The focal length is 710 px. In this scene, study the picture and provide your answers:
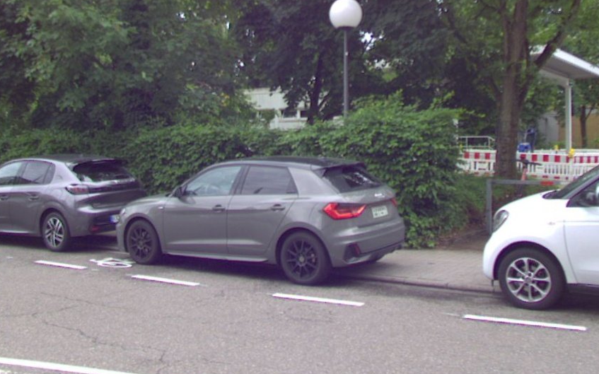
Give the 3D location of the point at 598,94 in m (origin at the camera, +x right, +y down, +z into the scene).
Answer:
(18.29, -5.57, 44.45)

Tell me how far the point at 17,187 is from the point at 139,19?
4680 millimetres

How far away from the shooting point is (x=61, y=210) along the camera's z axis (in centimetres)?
1046

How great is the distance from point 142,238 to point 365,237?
10.4 ft

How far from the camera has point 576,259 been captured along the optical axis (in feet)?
21.9

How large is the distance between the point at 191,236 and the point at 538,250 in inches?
163

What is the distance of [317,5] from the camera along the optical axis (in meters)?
14.9

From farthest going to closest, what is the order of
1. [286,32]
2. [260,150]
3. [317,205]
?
1. [286,32]
2. [260,150]
3. [317,205]

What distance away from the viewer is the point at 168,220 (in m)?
9.08

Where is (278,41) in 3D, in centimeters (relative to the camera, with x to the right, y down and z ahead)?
(-50, -327, 1608)

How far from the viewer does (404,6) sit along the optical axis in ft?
43.7

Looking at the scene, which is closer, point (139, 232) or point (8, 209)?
point (139, 232)

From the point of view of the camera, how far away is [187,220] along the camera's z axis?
891 centimetres

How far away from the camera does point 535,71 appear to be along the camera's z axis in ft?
45.0

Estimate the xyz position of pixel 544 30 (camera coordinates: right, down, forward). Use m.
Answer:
(6.10, -3.84, 17.89)

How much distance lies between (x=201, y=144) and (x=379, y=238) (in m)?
5.57

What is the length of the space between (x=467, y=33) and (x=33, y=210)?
8.83 meters

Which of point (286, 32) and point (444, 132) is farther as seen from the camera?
point (286, 32)

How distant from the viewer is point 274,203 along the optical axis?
8140mm

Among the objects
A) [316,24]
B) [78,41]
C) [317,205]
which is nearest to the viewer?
[317,205]

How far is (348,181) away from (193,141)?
4946mm

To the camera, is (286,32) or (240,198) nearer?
(240,198)

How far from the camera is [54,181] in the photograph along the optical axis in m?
10.7
